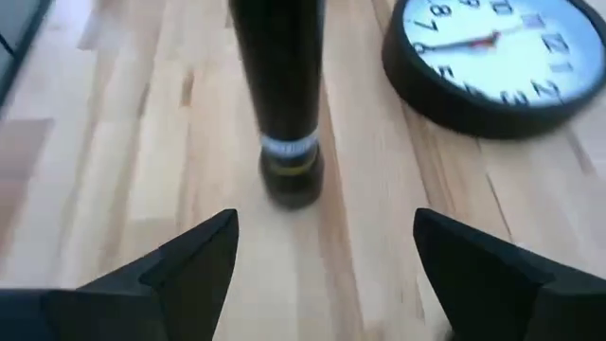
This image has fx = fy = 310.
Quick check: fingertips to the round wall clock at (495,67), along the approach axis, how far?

8.5in

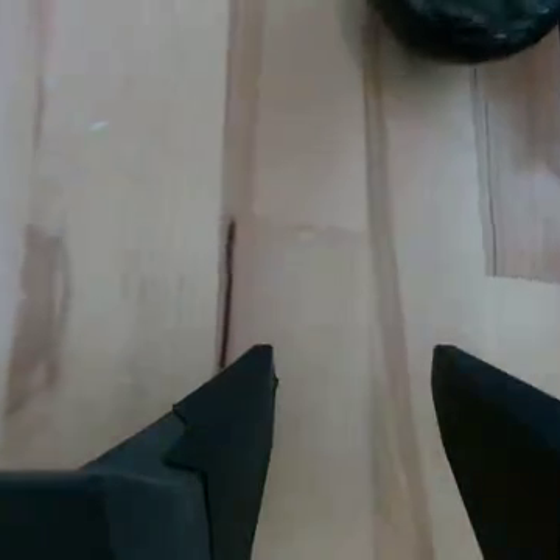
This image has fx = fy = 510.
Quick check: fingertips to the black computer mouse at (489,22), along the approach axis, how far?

3.0in

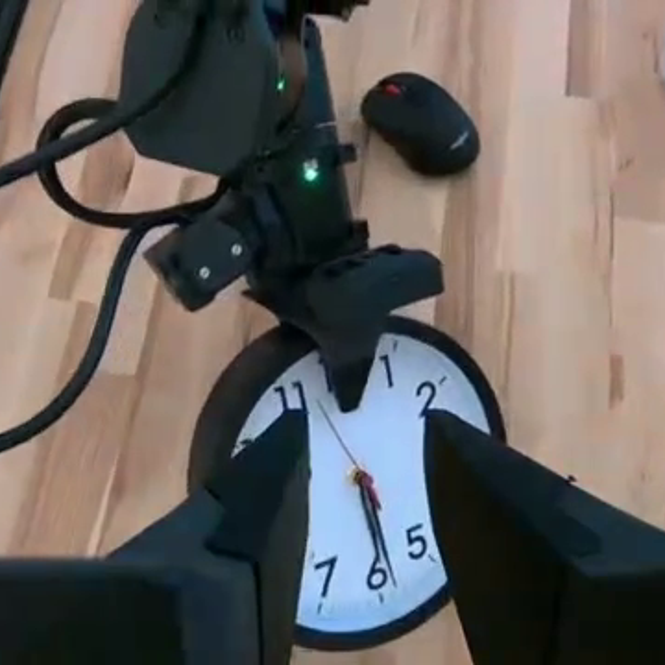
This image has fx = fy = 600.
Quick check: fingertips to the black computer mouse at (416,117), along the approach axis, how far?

16.2in

